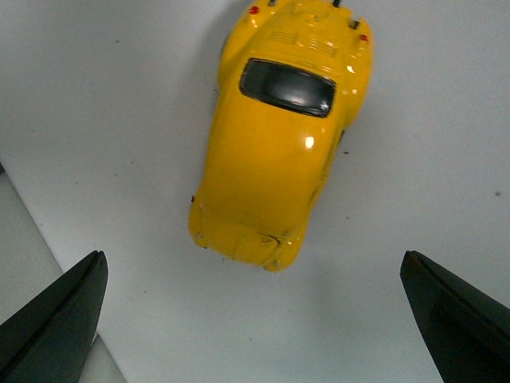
how far up or down should you move the gripper, in its own frame, to line up on the yellow beetle toy?
(1) down by 1.1 inches (2) up by 1.1 inches
Answer: 2
